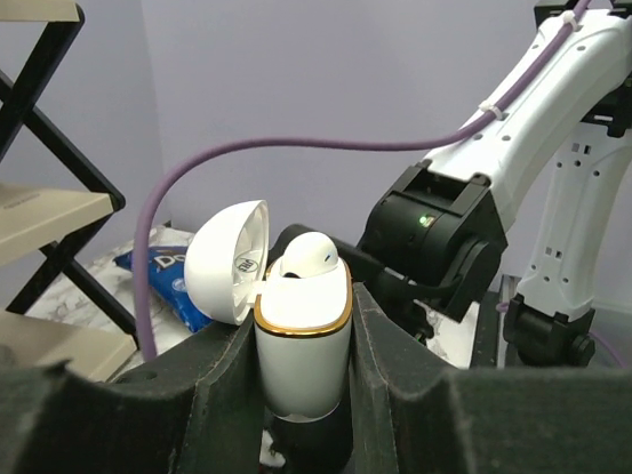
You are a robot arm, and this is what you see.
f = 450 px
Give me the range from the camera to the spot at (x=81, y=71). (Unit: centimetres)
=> 78.9
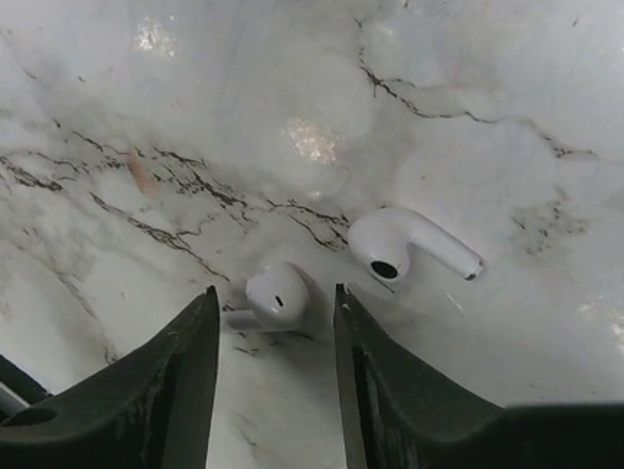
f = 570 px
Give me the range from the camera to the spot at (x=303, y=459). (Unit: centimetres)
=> 17.2
